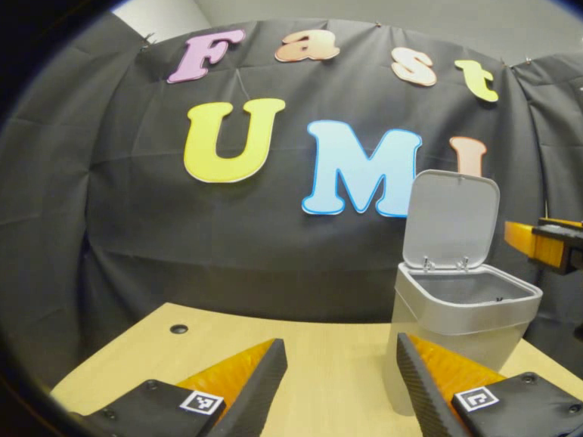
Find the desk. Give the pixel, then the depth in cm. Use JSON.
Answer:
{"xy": [151, 356], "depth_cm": 47.0}

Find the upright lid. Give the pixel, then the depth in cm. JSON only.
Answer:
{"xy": [451, 216], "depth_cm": 41.7}

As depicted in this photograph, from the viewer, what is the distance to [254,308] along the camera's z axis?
0.77 m

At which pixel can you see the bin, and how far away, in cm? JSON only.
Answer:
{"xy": [454, 319], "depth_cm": 22.9}

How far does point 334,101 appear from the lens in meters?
0.73

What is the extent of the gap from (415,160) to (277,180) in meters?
0.46

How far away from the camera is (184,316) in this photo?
73.6 centimetres

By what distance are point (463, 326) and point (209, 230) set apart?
2.421 feet

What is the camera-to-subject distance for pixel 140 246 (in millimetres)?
788

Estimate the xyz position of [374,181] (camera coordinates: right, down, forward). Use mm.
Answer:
(256, -134, 717)

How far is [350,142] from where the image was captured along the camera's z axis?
71.8 centimetres

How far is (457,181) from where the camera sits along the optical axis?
404mm

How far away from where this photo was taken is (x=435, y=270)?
431 millimetres

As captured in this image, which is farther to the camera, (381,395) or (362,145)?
(362,145)

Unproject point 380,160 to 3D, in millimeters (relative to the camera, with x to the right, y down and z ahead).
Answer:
(277, -214, 713)

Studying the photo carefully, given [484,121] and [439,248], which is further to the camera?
[484,121]

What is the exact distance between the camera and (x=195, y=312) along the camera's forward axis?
2.540 ft

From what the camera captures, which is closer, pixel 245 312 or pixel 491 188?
pixel 491 188

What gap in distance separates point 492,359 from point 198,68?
132.2cm

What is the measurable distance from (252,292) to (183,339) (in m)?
0.30
